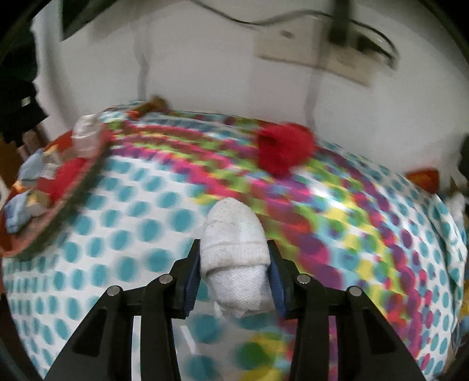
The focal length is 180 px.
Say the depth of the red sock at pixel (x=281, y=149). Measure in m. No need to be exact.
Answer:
Approximately 0.18 m.
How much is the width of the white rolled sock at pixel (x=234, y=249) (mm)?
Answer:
39 mm or so.
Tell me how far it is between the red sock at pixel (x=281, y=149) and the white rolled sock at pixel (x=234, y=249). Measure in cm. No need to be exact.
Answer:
They're about 13 cm apart.
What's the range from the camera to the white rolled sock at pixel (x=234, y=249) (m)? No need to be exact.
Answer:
I'd say 0.09 m.
